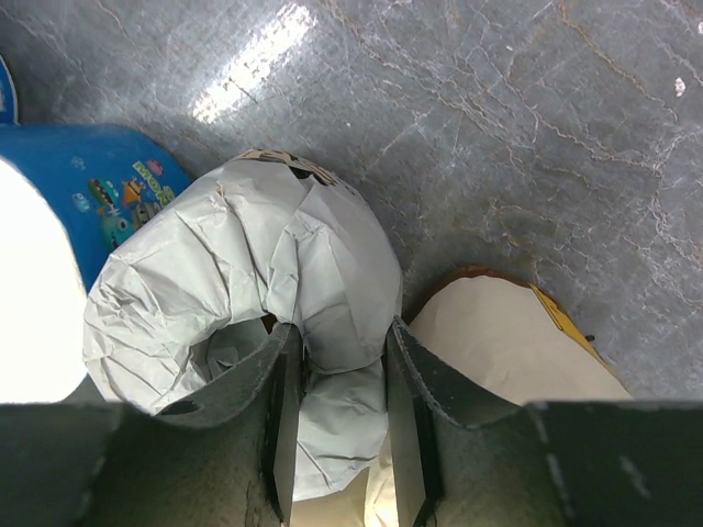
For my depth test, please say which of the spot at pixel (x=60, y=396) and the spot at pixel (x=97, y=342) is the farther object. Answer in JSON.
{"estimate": "spot at pixel (x=60, y=396)"}
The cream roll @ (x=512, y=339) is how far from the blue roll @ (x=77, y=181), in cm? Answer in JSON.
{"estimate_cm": 16.8}
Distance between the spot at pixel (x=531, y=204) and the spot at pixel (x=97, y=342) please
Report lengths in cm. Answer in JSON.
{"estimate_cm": 20.1}
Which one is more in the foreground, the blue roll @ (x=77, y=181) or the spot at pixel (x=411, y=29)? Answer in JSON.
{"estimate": "blue roll @ (x=77, y=181)"}
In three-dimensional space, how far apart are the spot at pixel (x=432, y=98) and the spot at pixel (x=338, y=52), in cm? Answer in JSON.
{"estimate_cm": 5.0}
